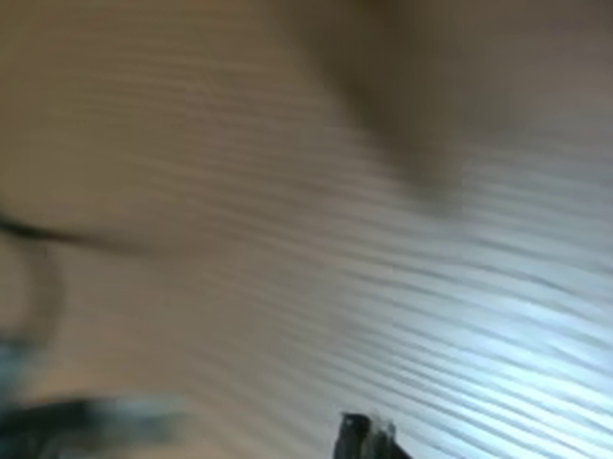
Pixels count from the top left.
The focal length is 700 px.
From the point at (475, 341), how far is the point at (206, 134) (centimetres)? Straight-line distance, the point at (475, 341) to the point at (206, 134): 10 cm.
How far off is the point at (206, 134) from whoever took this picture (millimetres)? The depth of the point at (206, 134) is 211 mm.
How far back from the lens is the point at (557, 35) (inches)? From the viewpoint of this photo, the point at (557, 35) is 6 in away.
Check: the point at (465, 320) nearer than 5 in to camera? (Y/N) N.
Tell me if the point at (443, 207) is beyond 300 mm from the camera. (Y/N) N.
